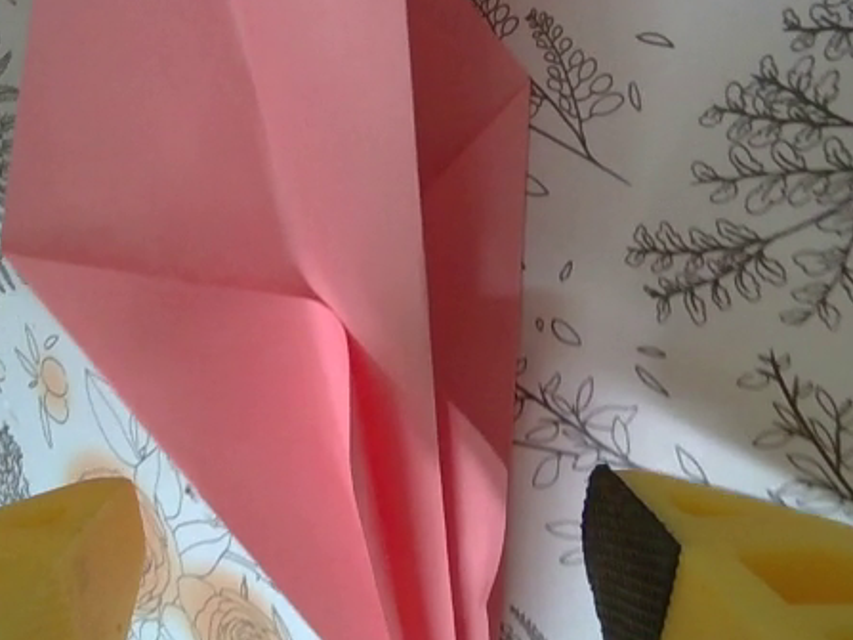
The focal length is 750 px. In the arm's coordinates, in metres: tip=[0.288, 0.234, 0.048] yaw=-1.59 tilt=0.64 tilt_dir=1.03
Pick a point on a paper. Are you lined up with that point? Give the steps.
Paper: at (245, 119)
Where the gripper would land, going straight down: (455, 434)
Gap right in the picture: about -0.032 m
Gap up in the picture: about 0.048 m
Picture right, in the arm's axes = (cos(yaw), sin(yaw)) = (cos(-1.59), sin(-1.59)) = (-0.019, -1.000)
Picture up, in the arm's axes = (-sin(yaw), cos(yaw)) = (1.000, -0.019)
Move = gap right * picture right + gap up * picture up = -0.032 * (-0.019, -1.000) + 0.048 * (1.000, -0.019) = (0.049, 0.031) m
Target = tip + move = (0.288, 0.234) + (0.049, 0.031) = (0.337, 0.265) m
Length of the move = sqrt(0.049^2 + 0.031^2) = 0.058 m
Lined up (within 0.02 m)? 0.058 >= 0.02, so no
